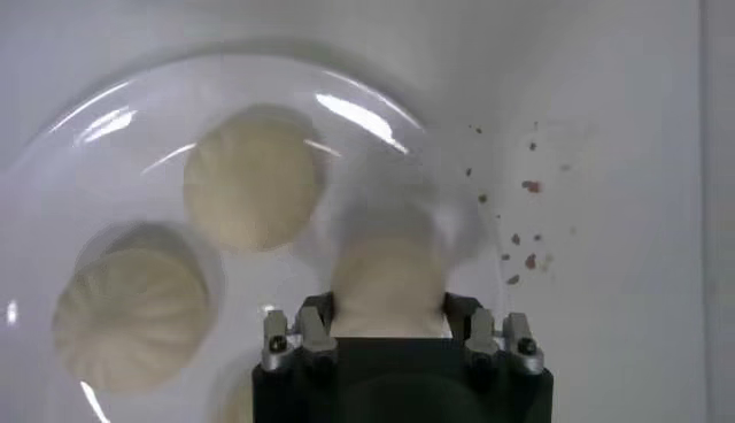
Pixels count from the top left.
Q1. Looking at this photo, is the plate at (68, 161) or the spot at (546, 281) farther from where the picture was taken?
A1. spot at (546, 281)

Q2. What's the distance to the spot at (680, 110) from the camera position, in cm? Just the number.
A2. 30.4

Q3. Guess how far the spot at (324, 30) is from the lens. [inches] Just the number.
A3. 10.1

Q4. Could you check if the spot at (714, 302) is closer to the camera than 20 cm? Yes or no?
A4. no

